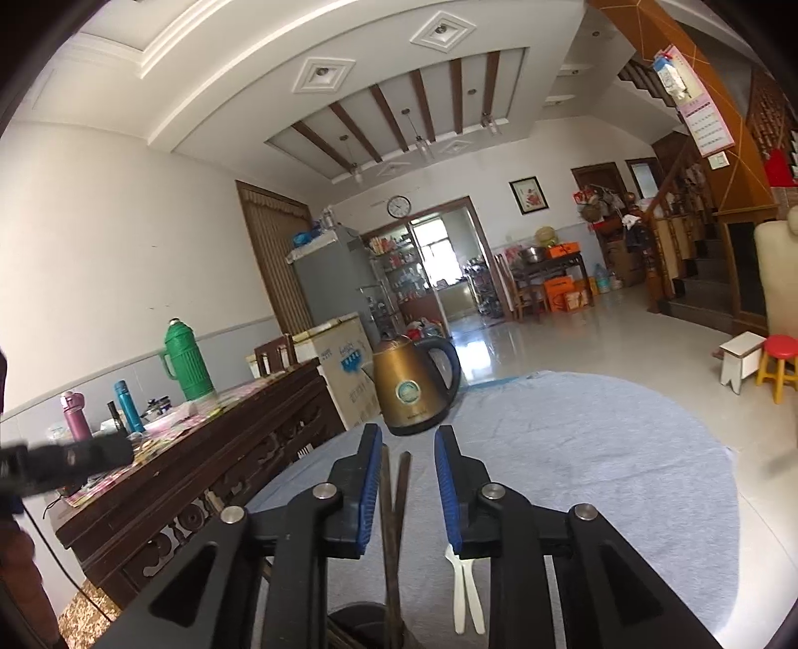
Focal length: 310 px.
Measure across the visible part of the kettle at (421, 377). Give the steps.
Physical size ≈ 20.8 cm
Opposite edges: (377, 396), (459, 362)
Size in pixels = √((459 − 377)² + (396 − 362)²) = 89 px
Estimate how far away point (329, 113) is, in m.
2.123
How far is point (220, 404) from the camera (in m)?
0.745
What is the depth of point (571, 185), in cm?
367.9
